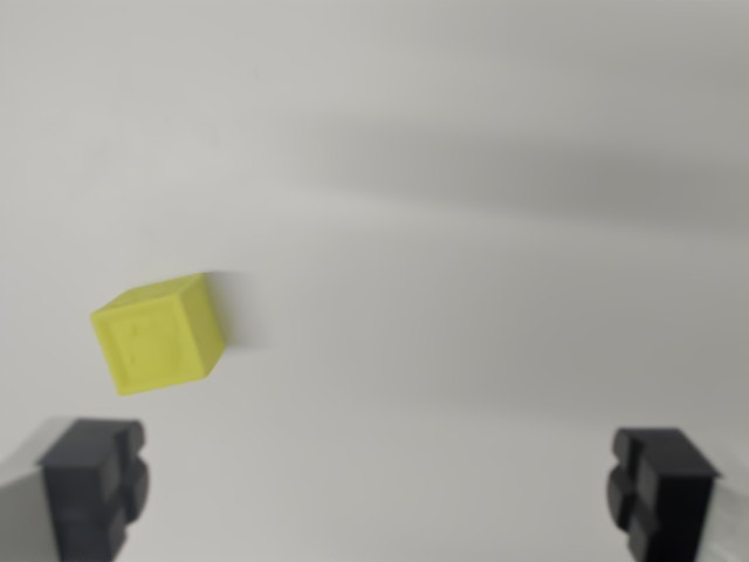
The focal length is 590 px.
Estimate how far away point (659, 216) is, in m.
0.393
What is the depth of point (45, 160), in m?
0.375
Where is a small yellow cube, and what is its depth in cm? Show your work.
Position in the image: (157, 333)
Edges: (103, 352), (215, 320)
Size in the image = √((215 − 103)² + (352 − 320)²) = 116 px
True size ≈ 6.9 cm
Depth = focal length × true size ÷ size in the image = 590 × 6.9 ÷ 116 = 35.1 cm
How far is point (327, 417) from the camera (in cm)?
42.3
